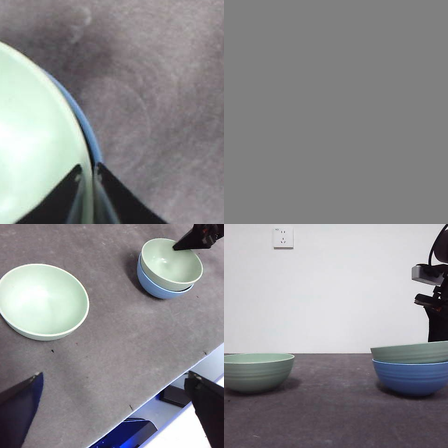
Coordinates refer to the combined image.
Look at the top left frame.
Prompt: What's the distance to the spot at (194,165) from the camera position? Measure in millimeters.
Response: 199 mm.

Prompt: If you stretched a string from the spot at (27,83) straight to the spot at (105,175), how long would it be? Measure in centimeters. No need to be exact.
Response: 5 cm.

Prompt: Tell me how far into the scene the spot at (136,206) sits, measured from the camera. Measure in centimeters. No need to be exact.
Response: 10 cm.

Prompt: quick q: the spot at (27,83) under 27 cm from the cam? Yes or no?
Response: Yes.

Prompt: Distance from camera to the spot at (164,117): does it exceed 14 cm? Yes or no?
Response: Yes.

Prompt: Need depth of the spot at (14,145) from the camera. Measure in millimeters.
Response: 166 mm.

